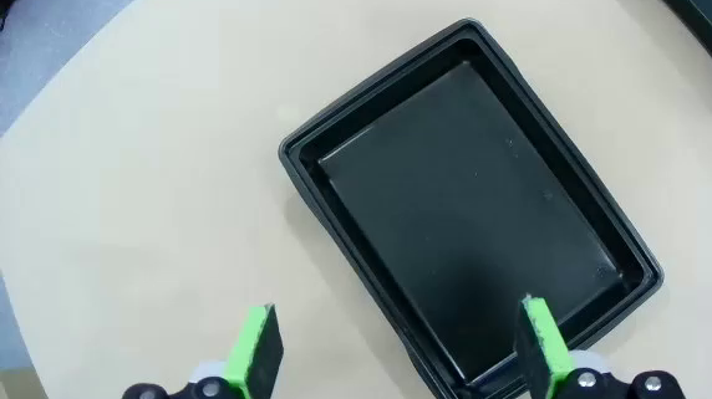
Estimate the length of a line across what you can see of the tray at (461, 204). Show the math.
Real size ≈ 13.4 cm
Edges: (368, 289), (573, 146)
Apparent size = √((573 − 368)² + (289 − 146)²) = 250 px
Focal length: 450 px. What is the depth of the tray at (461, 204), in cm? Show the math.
Depth = focal length × real size / apparent size = 450 × 13.4 / 250 = 24.1 cm
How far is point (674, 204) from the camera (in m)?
0.245
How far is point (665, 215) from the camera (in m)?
0.245
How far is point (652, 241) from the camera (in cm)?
24.3
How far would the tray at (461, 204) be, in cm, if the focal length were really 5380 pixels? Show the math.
Depth = focal length × real size / apparent size = 5380 × 13.4 / 250 = 288.4 cm
